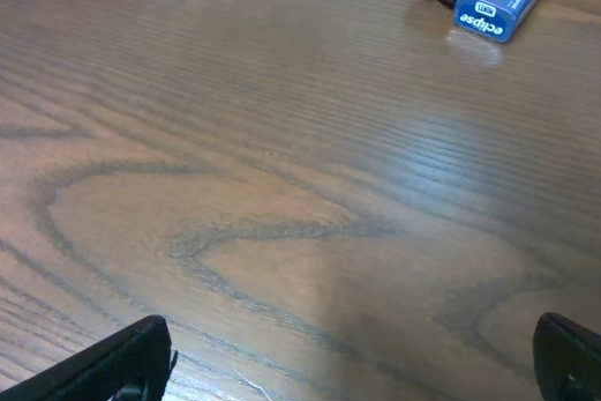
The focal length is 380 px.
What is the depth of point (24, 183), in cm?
21.3
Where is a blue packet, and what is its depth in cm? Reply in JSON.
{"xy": [491, 17], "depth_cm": 23.2}
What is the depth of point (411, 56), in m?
0.24
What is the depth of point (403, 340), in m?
0.17
